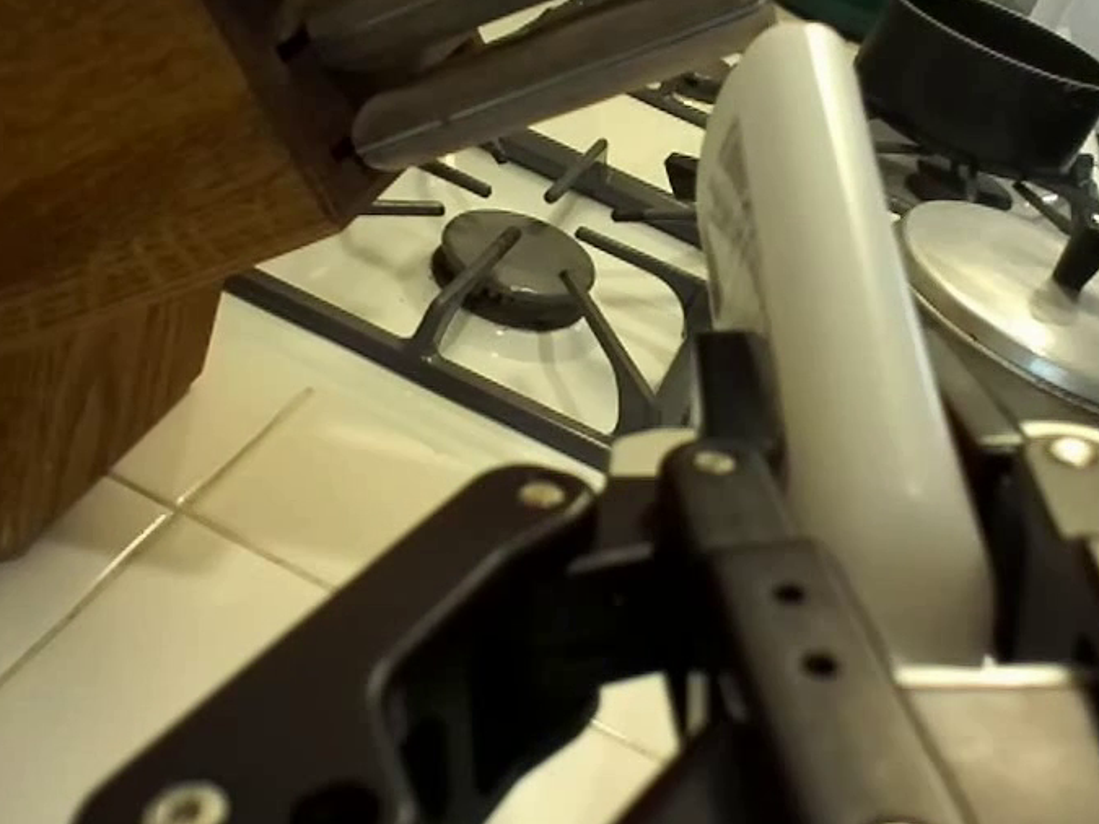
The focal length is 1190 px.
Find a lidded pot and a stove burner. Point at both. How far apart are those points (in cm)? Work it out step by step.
Lidded pot: pixel (1059, 321), depth ≈ 51.3 cm
Stove burner: pixel (512, 267), depth ≈ 58.3 cm
Difference across the image ≈ 24.2 cm
Depth difference = 58.3 - 51.3 = 7.0 cm
Total distance = √(difference across the image² + depth difference²) = √(24.2² + 7.0²) = 25.2 cm
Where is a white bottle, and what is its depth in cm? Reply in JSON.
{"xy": [823, 271], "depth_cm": 15.8}
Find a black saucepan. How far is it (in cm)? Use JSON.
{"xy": [995, 74], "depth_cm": 83.1}
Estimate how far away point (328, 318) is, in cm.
50.1
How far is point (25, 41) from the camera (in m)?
0.256
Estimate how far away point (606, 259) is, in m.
0.635
